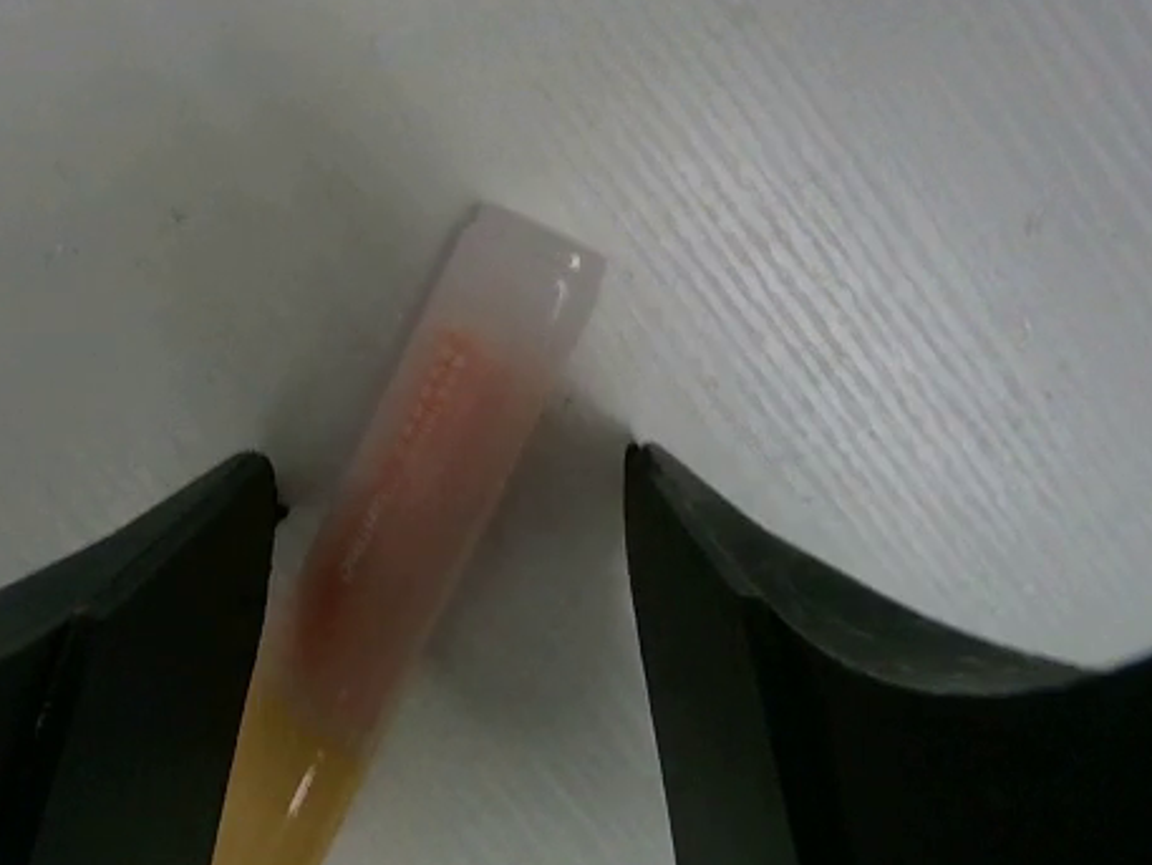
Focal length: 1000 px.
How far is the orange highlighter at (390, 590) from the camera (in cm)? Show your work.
Physical span ≈ 2.1 cm
Opposite edges: (312, 553), (436, 613)
Apparent span = sqrt((436 - 312)^2 + (613 - 553)^2) = 138 px
Depth = focal length * physical span / apparent span = 1000 * 2.1 / 138 = 15.2 cm
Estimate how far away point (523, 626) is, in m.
0.153
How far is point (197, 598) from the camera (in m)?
0.108
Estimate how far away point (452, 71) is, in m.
0.142
